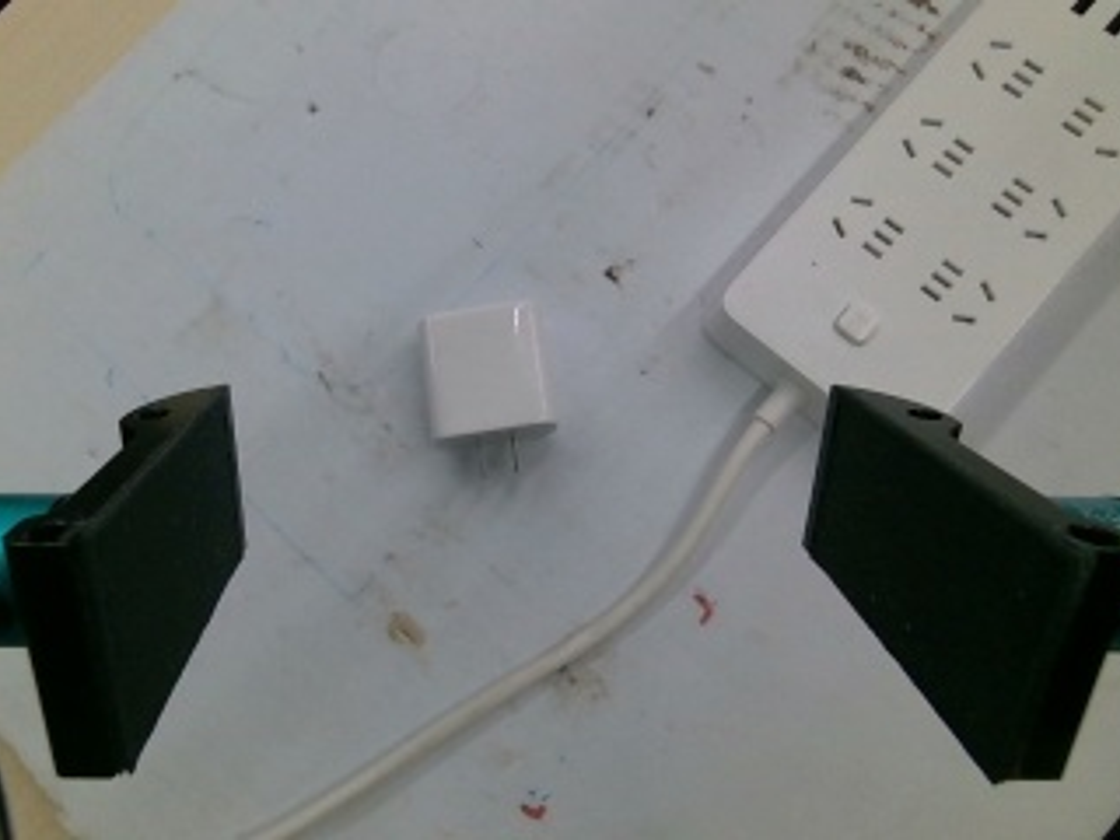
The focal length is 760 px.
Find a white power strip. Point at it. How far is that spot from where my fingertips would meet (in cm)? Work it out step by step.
Where the fingertips would meet: pixel (523, 470), depth ≈ 11.4 cm
White power strip: pixel (887, 292), depth ≈ 27.2 cm
Ahead = object depth - fingertip depth = 27.2 - 11.4 = 15.8 cm
Right of the fingertips ≈ 14.4 cm
Down from the fingertips ≈ -5.4 cm
Total distance = sqrt(ahead^2 + right^2 + down^2) = sqrt(15.8^2 + 14.4^2 + (-5.4)^2) = 22.0 cm
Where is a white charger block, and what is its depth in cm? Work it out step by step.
Position in the image: (481, 341)
Edges: (481, 309), (494, 431)
Span in pixels = sqrt((494 - 481)^2 + (431 - 309)^2) = 123 px
True span ≈ 4.7 cm
Distance from the camera = focal length * true span / span in pixels = 760 * 4.7 / 123 = 29.0 cm
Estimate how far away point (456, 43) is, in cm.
34.0
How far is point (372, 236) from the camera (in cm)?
32.7
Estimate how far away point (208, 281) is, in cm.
33.0
